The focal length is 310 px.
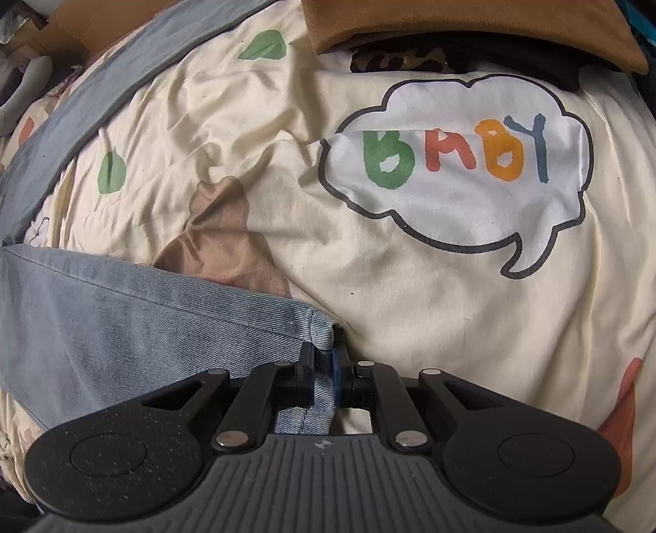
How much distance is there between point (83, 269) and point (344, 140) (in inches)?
10.02

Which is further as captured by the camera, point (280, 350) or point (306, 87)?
point (306, 87)

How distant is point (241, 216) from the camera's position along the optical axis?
0.612 ft

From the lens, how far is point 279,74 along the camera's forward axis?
195 millimetres

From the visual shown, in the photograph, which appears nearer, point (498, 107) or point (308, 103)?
point (498, 107)

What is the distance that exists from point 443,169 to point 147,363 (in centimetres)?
22.9

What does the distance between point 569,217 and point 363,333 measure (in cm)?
13.9

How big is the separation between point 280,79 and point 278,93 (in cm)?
1.7

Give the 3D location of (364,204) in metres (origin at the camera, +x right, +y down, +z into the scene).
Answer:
(0.021, -0.042, 0.166)

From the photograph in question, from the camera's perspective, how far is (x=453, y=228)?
0.497 ft

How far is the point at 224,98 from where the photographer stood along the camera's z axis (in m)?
0.212

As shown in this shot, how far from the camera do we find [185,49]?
26.0 centimetres

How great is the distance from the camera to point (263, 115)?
0.191 m

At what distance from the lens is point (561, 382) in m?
0.120

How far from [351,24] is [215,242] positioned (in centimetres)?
17.6

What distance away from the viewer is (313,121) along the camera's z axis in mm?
184

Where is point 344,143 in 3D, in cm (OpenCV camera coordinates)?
(1.1, -8.2, 17.0)

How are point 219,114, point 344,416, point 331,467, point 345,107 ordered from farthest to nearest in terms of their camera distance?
point 219,114, point 345,107, point 344,416, point 331,467

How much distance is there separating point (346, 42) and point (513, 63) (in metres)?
0.119

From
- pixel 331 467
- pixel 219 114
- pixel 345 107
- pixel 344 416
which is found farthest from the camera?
pixel 219 114

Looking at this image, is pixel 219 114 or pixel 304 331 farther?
pixel 219 114

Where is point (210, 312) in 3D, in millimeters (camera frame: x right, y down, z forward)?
(-71, 20, 174)

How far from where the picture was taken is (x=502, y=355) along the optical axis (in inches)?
5.32
